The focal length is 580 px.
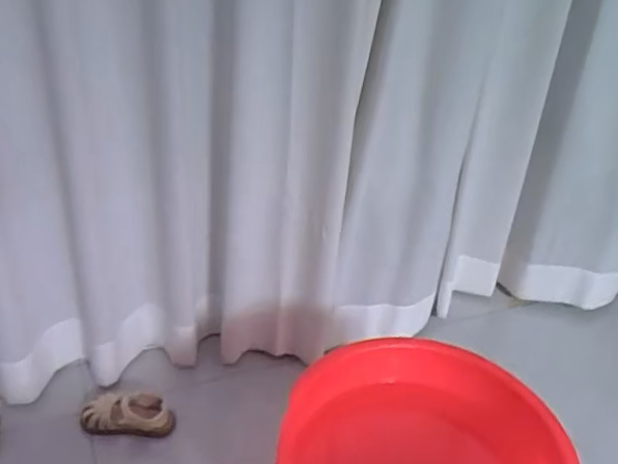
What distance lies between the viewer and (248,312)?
1.120 m

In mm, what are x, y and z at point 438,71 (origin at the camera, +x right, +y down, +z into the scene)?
(233, -289, 1044)

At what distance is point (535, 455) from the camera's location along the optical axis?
2.504 feet

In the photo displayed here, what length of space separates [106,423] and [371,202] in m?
0.606

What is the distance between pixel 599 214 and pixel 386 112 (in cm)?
67.7

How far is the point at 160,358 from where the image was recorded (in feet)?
3.656

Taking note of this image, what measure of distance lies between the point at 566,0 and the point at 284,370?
93.4 centimetres

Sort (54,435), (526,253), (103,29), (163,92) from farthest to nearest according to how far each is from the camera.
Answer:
(526,253), (54,435), (163,92), (103,29)

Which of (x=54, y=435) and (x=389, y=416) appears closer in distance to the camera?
(x=389, y=416)

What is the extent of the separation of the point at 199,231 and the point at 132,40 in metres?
0.412

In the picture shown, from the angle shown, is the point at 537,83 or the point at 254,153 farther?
the point at 537,83

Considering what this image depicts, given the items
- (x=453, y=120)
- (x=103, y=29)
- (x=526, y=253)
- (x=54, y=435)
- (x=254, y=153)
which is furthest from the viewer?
(x=526, y=253)

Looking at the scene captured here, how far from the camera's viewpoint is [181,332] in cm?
104.3

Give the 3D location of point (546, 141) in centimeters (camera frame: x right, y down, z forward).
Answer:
(54.7, -20.8, 132.9)

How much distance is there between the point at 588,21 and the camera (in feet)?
3.916

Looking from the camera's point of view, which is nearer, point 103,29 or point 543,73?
point 103,29

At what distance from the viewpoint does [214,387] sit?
1.108 meters

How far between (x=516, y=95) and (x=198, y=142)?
70.0 cm

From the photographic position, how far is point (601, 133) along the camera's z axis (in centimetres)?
131.0

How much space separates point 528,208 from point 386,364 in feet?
2.500

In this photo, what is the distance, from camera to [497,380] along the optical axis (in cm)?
76.4

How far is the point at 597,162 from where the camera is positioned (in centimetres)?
133.5

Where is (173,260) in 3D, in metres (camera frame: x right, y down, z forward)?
(-0.250, 0.053, 1.068)
